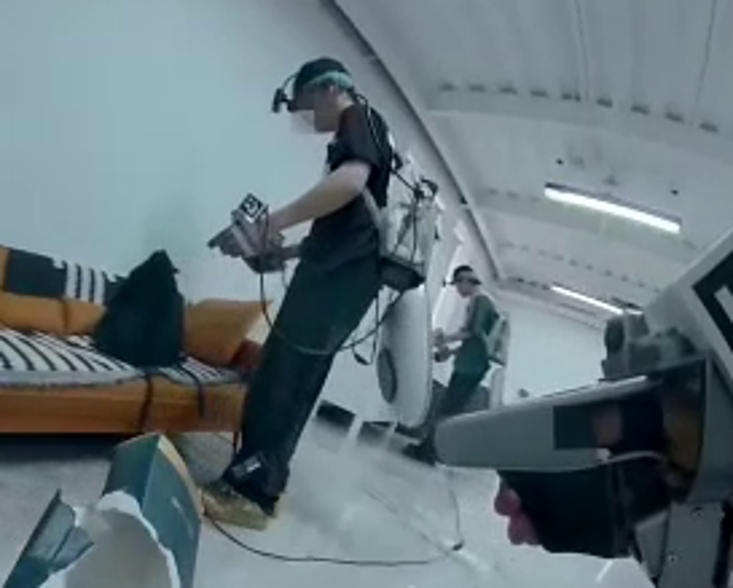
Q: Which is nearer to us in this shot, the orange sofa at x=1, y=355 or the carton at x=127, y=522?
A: carton
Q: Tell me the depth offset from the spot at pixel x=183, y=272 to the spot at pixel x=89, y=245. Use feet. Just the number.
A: -1.6
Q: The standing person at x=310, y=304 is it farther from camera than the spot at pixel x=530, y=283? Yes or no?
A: no
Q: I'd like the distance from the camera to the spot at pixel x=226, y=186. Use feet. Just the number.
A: 7.0
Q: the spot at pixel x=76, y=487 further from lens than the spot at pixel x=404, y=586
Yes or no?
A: no
